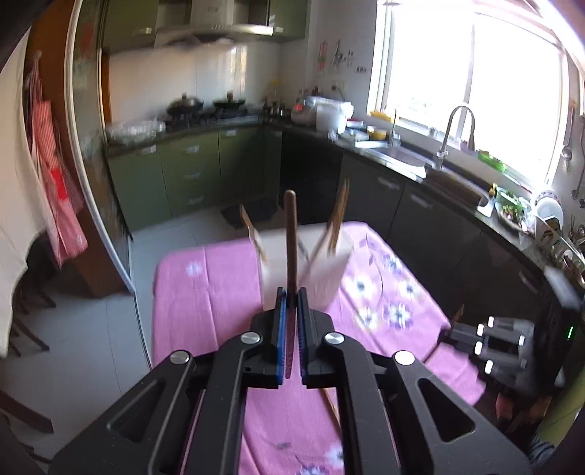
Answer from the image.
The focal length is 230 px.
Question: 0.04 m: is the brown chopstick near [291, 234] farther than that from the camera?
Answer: Yes

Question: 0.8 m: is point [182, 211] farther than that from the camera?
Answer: Yes

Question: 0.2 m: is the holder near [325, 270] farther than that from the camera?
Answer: Yes

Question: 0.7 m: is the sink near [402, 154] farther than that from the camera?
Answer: Yes

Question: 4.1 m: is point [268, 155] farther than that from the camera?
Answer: No

